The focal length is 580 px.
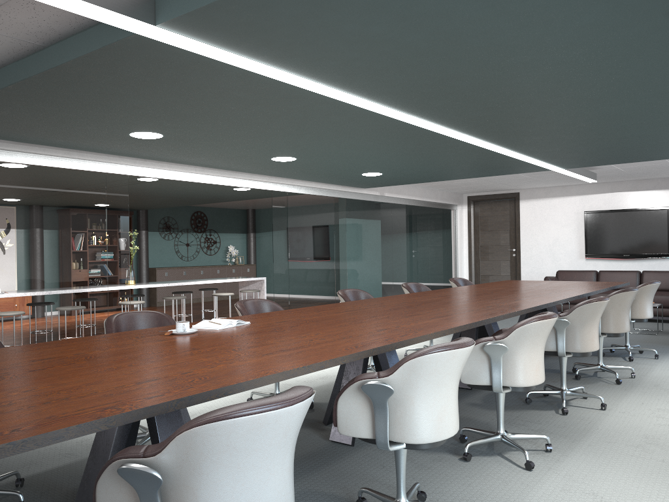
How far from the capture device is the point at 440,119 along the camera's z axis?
4.17 metres

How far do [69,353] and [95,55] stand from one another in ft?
4.52

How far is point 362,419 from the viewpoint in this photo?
2.16 meters

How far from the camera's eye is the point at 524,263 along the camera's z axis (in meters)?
10.7

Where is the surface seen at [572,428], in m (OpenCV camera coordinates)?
(1.45, 1.08, 3.52)

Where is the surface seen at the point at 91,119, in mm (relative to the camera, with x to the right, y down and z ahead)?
(-1661, -901, 3964)

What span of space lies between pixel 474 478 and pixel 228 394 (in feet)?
5.22

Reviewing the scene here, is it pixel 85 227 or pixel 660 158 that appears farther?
pixel 660 158

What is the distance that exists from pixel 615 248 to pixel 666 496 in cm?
792

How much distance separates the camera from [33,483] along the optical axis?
2.81m

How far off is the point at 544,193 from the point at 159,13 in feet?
30.6

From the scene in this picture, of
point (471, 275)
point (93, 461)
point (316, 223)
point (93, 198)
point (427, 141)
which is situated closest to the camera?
point (93, 461)

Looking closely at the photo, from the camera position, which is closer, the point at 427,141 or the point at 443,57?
the point at 443,57

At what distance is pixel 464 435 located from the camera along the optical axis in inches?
129

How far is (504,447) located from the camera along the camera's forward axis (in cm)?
321

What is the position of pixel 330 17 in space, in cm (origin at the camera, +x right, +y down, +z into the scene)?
(-1, -93, 232)

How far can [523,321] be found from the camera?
2.88 m

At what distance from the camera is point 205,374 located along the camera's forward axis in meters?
1.88

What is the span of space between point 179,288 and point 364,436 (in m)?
11.1

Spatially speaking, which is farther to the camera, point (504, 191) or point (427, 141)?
point (504, 191)

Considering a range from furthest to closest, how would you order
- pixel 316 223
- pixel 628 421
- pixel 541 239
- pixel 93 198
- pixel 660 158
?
pixel 541 239 > pixel 316 223 > pixel 660 158 > pixel 93 198 > pixel 628 421

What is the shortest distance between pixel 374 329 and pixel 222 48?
151 cm

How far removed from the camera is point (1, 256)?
4705 millimetres
